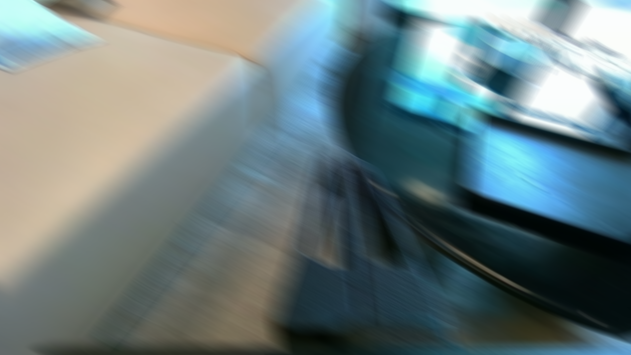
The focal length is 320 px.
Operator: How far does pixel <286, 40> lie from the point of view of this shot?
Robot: 95.9 cm.
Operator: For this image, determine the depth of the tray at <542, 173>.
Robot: 54.3 cm.
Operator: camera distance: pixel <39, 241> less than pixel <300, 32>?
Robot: Yep.
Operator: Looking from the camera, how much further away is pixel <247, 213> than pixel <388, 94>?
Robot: 31.5 cm.
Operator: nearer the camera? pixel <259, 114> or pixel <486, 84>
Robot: Pixel <486, 84>.
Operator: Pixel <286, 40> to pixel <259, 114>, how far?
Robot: 23.2 cm.
